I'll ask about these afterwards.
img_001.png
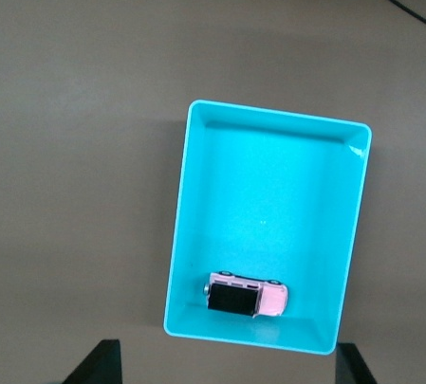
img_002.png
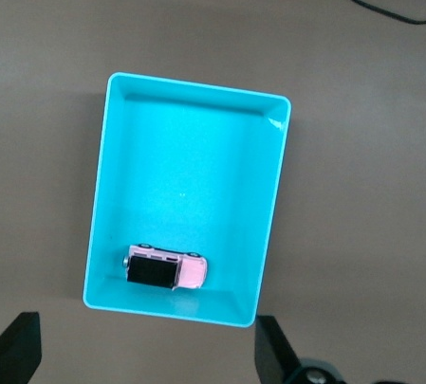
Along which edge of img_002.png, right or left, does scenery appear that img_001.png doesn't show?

right

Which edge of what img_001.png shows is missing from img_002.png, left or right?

left

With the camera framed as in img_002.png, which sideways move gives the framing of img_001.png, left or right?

left

